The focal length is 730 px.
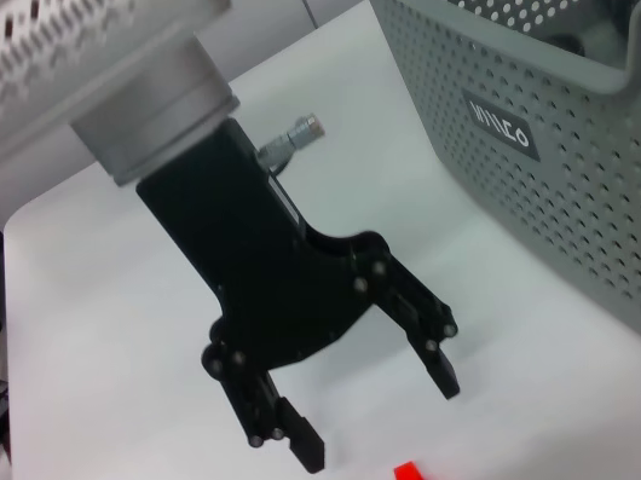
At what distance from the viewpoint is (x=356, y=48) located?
661mm

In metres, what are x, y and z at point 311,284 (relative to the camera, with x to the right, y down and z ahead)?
(-0.004, 0.017, 0.285)

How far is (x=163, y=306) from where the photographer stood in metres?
0.502

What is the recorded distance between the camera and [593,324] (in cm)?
34.6

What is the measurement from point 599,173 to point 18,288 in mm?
485

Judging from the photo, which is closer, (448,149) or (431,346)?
(431,346)

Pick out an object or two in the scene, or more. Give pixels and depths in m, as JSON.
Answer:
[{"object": "grey perforated storage bin", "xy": [581, 173], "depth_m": 0.279}]

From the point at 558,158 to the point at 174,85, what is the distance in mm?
150

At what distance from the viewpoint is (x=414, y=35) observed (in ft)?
1.185

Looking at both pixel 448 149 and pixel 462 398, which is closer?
pixel 462 398

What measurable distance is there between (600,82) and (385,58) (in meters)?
0.416

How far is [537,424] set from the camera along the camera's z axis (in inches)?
12.68

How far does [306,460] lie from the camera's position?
329 mm

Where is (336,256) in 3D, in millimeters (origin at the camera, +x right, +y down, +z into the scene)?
(6, 7, 286)

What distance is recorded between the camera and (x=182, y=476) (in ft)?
1.274

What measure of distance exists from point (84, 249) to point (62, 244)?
0.032m

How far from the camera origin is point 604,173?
26.6 centimetres

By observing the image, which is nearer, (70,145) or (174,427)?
(174,427)
